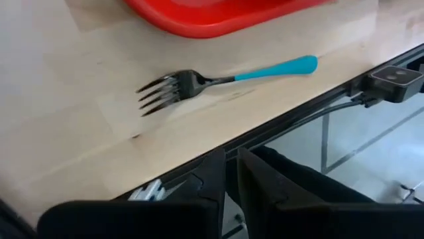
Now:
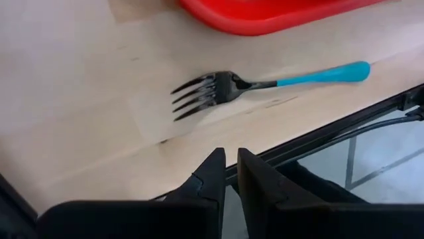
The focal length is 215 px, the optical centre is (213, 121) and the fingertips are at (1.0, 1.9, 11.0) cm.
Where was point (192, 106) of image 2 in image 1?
[158, 103]
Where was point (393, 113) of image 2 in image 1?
[343, 98]
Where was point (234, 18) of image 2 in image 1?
[188, 23]
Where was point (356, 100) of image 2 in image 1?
[308, 89]
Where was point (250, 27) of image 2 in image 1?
[204, 31]
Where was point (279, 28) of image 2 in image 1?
[229, 30]
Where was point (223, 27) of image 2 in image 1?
[179, 32]
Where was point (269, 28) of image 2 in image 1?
[222, 30]
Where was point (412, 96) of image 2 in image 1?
[356, 83]
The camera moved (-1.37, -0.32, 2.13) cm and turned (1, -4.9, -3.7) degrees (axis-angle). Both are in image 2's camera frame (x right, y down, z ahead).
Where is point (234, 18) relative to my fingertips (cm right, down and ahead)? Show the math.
In image 1: (188, 23)
Lens distortion: small
Without the rotation = (188, 23) rotated by (-1, 4.9, 3.7) degrees = (213, 27)
Parallax in x = 213 - 234 = -21 px
Pixels from centre = 213 - 213 = 0 px
Depth = (focal length * move right - pixels from centre * move ahead) / parallax = (215 * (-1.37) - 0 * 2.13) / (-21) = (-294.55 - 0) / (-21) = -294.55 / (-21) = 14.0 cm
Right of the camera = (x - centre x) * depth / focal length = (234 - 213) * 14.0 / 215 = 1.4 cm
Down from the camera = (y - centre y) * depth / focal length = (18 - 121) * 14.0 / 215 = -6.7 cm
From the fingertips = (right, down, depth) - fingertips = (1.4, -6.7, 14.0) - (1.0, 1.9, 11.0) = (0.4, -8.6, 3.0) cm
Would closing now pinch that exact spot? no
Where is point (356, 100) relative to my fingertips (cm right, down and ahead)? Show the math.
In image 1: (308, 89)
Lens distortion: small
Without the rotation = (308, 89) rotated by (-1, 4.9, 3.7) degrees = (333, 99)
Parallax in x = 333 - 356 = -23 px
Pixels from centre = 333 - 213 = 120 px
Depth = (focal length * move right - pixels from centre * move ahead) / parallax = (215 * (-1.37) - 120 * 2.13) / (-23) = (-294.55 - 255.6) / (-23) = -550.15 / (-23) = 23.9 cm
Right of the camera = (x - centre x) * depth / focal length = (356 - 213) * 23.9 / 215 = 15.9 cm
Down from the camera = (y - centre y) * depth / focal length = (100 - 121) * 23.9 / 215 = -2.3 cm
From the fingertips = (right, down, depth) - fingertips = (15.9, -2.3, 23.9) - (1.0, 1.9, 11.0) = (14.9, -4.2, 12.9) cm
Would closing now pinch that exact spot? no
